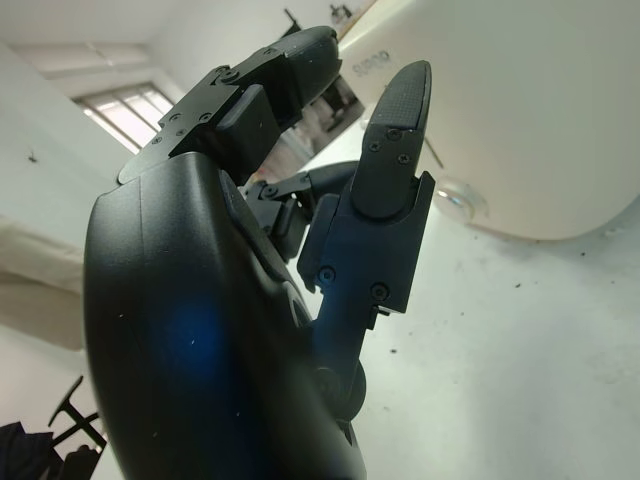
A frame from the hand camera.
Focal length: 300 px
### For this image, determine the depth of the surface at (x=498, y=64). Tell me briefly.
The estimated depth of the surface at (x=498, y=64) from the camera is 0.123 metres.

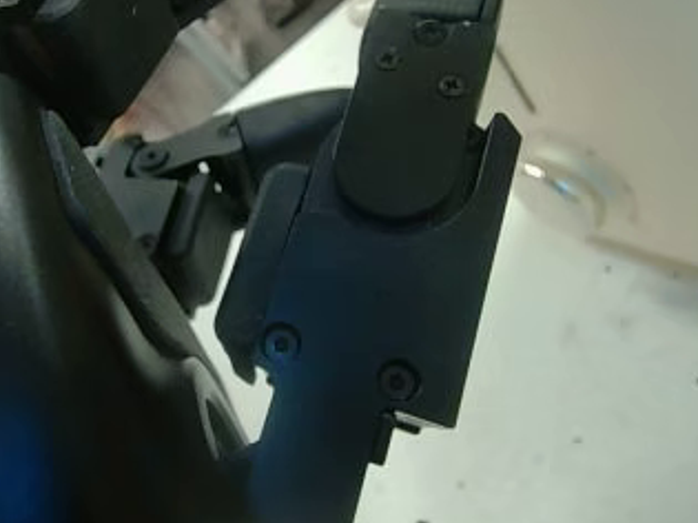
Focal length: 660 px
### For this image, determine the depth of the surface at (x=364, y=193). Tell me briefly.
The estimated depth of the surface at (x=364, y=193) from the camera is 0.079 metres.

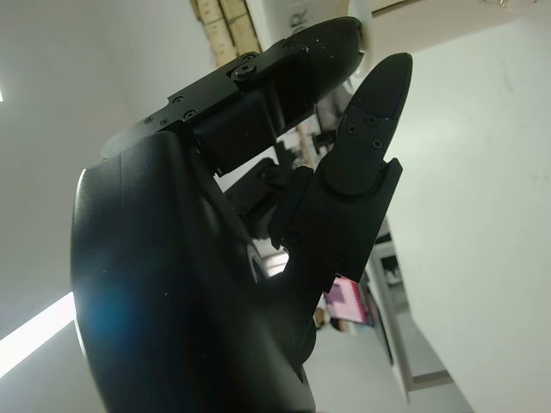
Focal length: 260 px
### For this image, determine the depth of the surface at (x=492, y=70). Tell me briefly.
The estimated depth of the surface at (x=492, y=70) from the camera is 0.191 metres.

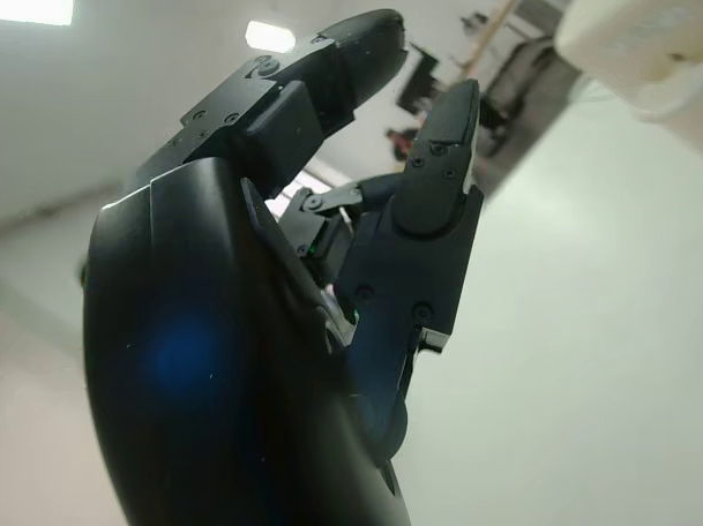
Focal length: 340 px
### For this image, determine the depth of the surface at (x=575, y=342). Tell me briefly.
The estimated depth of the surface at (x=575, y=342) from the camera is 0.280 metres.

